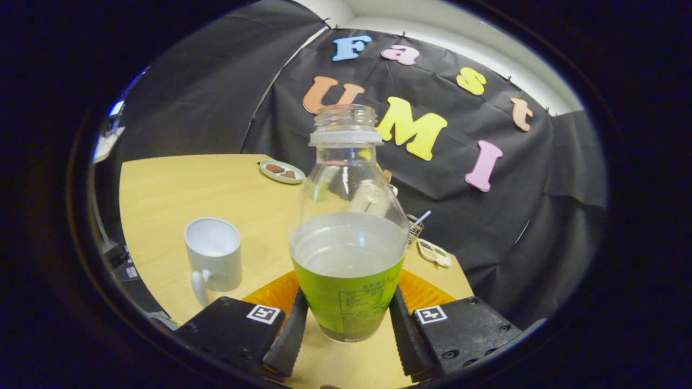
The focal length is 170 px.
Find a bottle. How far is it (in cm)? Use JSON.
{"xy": [347, 231], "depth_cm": 7.6}
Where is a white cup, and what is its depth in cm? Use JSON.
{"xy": [214, 265], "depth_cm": 14.6}
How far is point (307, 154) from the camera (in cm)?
85.9
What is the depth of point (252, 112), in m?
0.845
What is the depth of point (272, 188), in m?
0.588
